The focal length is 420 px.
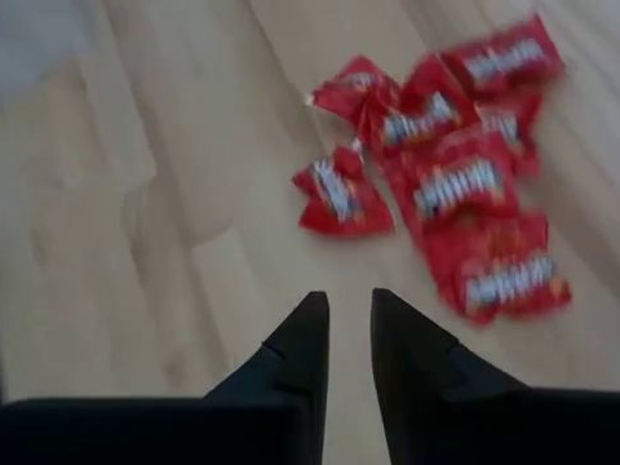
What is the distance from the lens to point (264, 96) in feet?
1.198

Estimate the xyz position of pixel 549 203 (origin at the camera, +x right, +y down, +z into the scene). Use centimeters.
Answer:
(16.5, -2.0, 29.2)

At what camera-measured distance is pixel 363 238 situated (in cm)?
31.5

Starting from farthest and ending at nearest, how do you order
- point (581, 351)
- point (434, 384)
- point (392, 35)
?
1. point (392, 35)
2. point (581, 351)
3. point (434, 384)

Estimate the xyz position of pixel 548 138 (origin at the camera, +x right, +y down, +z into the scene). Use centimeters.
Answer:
(17.0, -6.7, 30.3)

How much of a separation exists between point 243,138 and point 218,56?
3.62 inches

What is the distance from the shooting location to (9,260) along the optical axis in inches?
15.11

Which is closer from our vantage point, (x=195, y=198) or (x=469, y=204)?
(x=469, y=204)

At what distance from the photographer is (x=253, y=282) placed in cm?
32.5

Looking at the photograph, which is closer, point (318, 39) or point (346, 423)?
point (346, 423)

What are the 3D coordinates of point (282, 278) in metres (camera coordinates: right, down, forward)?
(-0.022, 0.035, 0.321)

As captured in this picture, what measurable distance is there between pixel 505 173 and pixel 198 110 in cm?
26.0

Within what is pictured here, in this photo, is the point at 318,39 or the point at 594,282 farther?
the point at 318,39

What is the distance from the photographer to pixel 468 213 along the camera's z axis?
0.289m

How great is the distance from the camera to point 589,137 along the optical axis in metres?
0.297

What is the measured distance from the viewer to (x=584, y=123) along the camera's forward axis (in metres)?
0.300

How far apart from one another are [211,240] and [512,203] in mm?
225

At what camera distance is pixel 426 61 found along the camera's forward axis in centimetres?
29.6

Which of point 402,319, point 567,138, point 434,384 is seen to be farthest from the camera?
point 567,138

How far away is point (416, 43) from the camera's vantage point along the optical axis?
0.345 meters

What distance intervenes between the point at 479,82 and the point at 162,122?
0.887ft

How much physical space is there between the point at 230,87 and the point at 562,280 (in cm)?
30.2

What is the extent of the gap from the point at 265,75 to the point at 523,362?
301 millimetres
